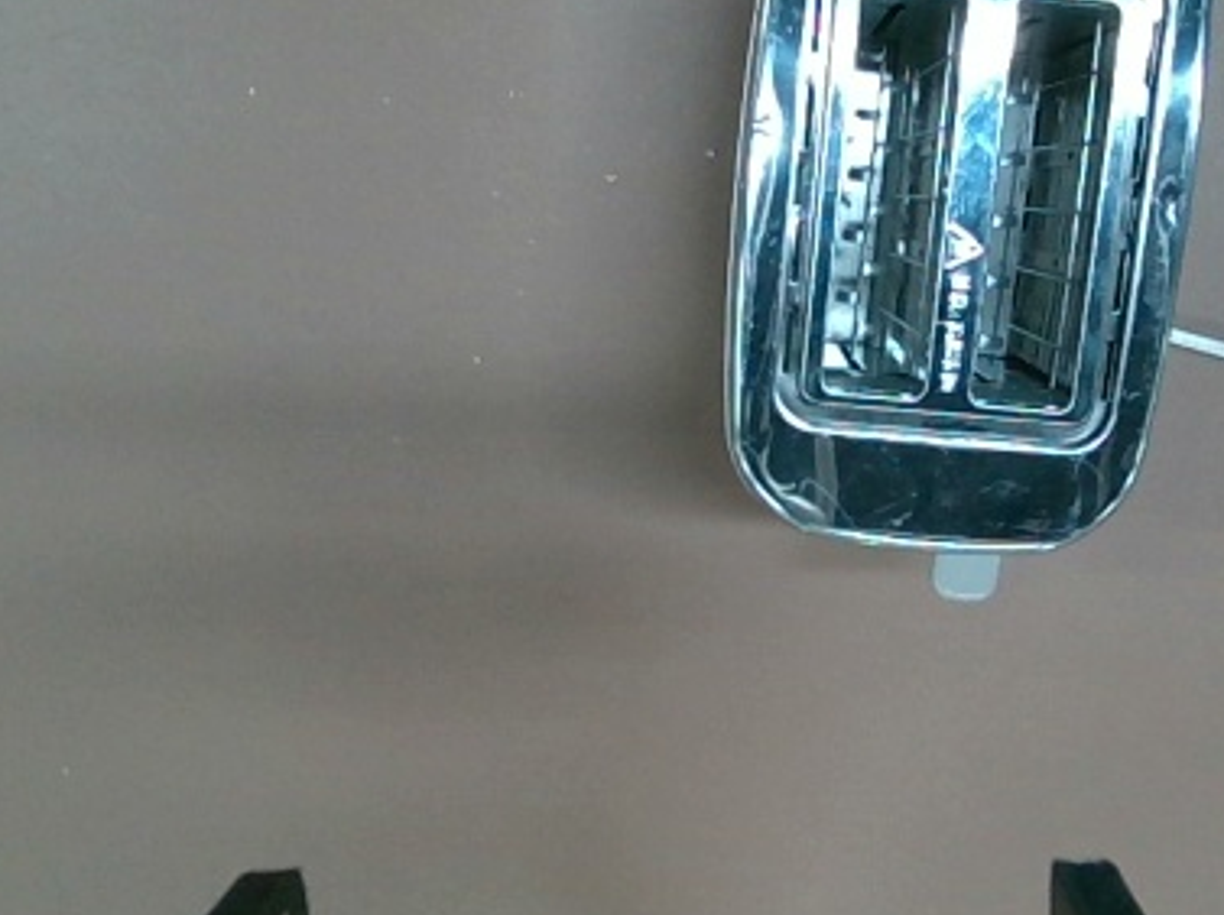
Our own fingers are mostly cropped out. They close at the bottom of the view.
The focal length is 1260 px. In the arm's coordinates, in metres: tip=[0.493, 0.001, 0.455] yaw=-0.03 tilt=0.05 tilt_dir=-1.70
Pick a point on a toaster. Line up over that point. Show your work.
Toaster: at (978, 267)
Where the gripper would land: (730, 462)
Gap right in the image: about 0.086 m
Gap up in the image: about 0.068 m
Image right, in the arm's axes = (cos(yaw), sin(yaw)) = (cos(-0.03), sin(-0.03)) = (1.000, -0.030)
Image up, in the arm's axes = (-sin(yaw), cos(yaw)) = (0.030, 1.000)
Move = gap right * image right + gap up * image up = 0.086 * (1.000, -0.030) + 0.068 * (0.030, 1.000) = (0.088, 0.065) m
Target = tip + move = (0.493, 0.001) + (0.088, 0.065) = (0.581, 0.066) m
Length of the move = sqrt(0.088^2 + 0.065^2) = 0.109 m
Lined up to begin with (within 0.02 m)? 0.109 >= 0.02, so no
